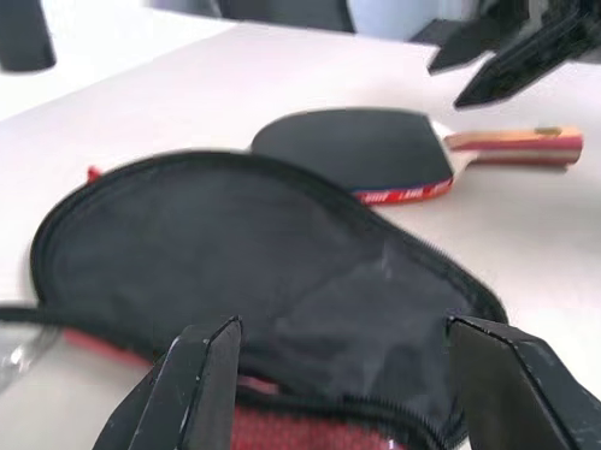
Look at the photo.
Someone faces the lens and wants the table tennis paddle. Starting from the striped wooden handle, which way should they reach, their right or left?
right
If the table tennis paddle shifted slightly left in the frame, would the horizontal distance between the table tennis paddle and the striped wooden handle shrink?
no
